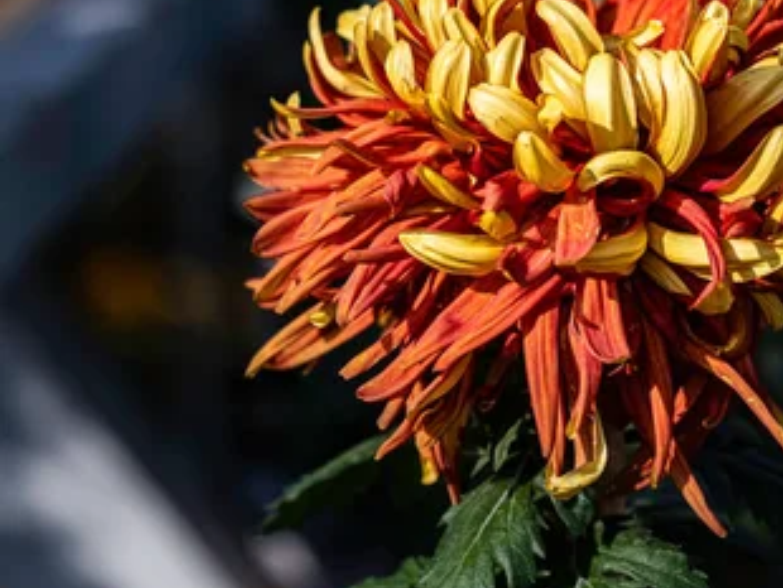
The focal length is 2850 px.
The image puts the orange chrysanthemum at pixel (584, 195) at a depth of 554 mm.
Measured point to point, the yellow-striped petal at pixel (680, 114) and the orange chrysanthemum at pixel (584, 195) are 25 mm apart.
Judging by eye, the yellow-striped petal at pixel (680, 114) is 552 mm from the camera.
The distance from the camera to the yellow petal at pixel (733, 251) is 547 mm.
